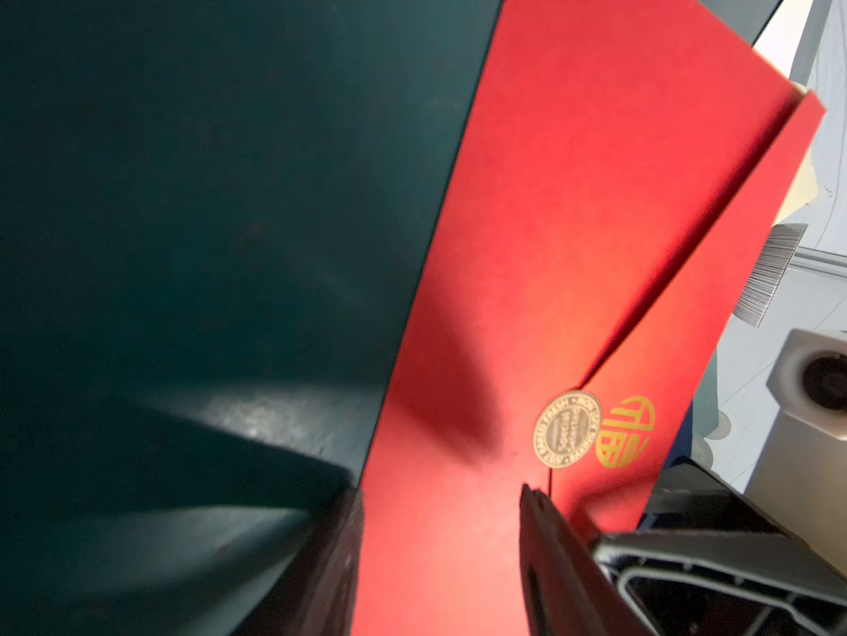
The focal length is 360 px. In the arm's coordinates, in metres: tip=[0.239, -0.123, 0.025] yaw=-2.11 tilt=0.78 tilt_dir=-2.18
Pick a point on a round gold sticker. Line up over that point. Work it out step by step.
Round gold sticker: at (567, 427)
Going straight down, the gripper lands at: (439, 502)
Error right in the picture ≈ 0.040 m
Error up in the picture ≈ 0.007 m
Picture right, in the arm's axes = (cos(yaw), sin(yaw)) = (cos(-2.11), sin(-2.11)) = (-0.513, -0.858)
Picture up, in the arm's axes = (-sin(yaw), cos(yaw)) = (0.858, -0.513)
Move = error right × picture right + error up × picture up = 0.040 × (-0.513, -0.858) + 0.007 × (0.858, -0.513) = (-0.015, -0.038) m
Target = tip + move = (0.239, -0.123) + (-0.015, -0.038) = (0.224, -0.161) m
Distance to move = √((-0.015)² + (-0.038)²) = 0.041 m
Lined up before the move (within 0.02 m)? 0.041 ≥ 0.02, so no
